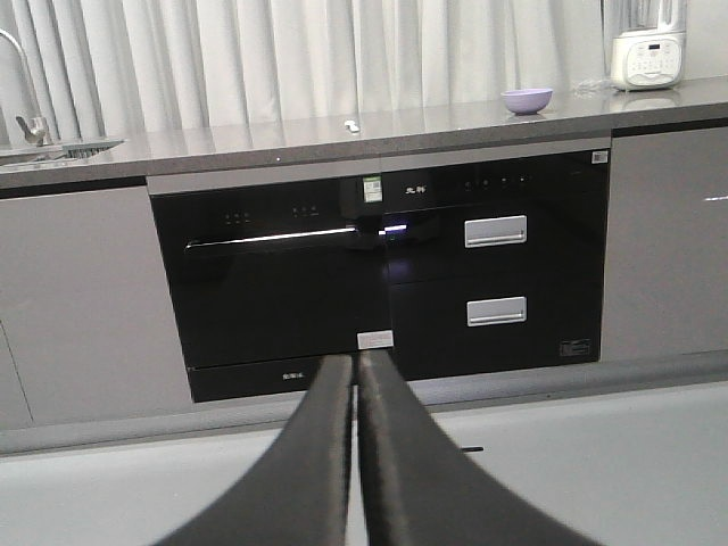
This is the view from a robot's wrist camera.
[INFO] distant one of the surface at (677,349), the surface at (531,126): The surface at (677,349).
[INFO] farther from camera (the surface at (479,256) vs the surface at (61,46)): The surface at (61,46).
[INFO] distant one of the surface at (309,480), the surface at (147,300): The surface at (147,300).
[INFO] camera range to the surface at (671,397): 1.6m.
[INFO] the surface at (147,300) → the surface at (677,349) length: 1.5m.
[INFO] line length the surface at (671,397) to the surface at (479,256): 0.7m.
